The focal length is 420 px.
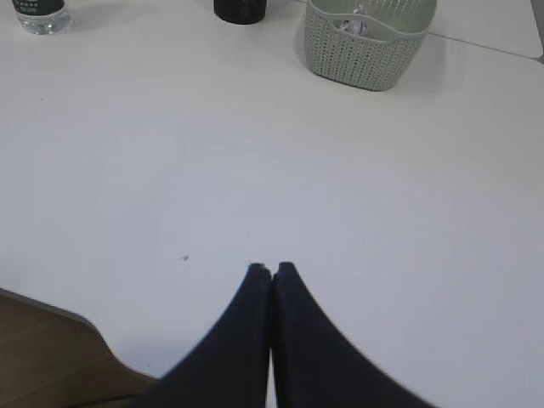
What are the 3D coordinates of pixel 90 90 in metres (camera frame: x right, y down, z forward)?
(-0.212, -0.113, 0.486)

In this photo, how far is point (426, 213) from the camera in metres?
0.42

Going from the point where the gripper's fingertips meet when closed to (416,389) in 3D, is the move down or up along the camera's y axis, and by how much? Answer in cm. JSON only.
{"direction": "down", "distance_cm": 12.6}

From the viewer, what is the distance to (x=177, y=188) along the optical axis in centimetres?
41.0

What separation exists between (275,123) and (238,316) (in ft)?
1.34

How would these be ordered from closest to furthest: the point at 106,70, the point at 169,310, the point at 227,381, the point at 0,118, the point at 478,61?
1. the point at 227,381
2. the point at 169,310
3. the point at 0,118
4. the point at 106,70
5. the point at 478,61

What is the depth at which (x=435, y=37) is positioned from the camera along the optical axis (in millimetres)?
641

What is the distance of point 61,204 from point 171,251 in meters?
0.11

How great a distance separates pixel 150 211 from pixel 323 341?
1.102 feet

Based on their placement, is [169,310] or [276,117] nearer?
[169,310]

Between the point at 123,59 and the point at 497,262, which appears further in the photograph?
the point at 123,59

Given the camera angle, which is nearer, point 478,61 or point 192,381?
point 192,381

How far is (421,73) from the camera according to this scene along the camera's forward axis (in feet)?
1.90

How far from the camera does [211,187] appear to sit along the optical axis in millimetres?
415

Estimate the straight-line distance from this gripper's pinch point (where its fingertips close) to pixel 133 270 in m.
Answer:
0.26

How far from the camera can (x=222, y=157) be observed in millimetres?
443

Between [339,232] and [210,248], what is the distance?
122mm

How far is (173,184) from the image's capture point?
1.355 ft

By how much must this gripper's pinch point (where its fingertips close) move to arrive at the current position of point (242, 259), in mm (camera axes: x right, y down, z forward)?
(-26, 38, 247)

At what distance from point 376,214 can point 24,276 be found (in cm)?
31.5

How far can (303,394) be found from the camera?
6.2 cm

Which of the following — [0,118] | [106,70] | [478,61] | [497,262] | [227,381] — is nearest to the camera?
[227,381]

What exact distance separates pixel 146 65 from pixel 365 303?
0.39 meters

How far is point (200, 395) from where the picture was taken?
0.06 metres

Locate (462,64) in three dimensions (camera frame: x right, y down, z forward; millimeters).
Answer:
(270, -177, 602)

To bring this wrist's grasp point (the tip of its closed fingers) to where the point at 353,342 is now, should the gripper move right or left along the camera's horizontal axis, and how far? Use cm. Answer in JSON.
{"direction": "right", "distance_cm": 6.4}

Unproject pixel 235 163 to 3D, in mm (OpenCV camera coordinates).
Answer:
(-41, -26, 439)
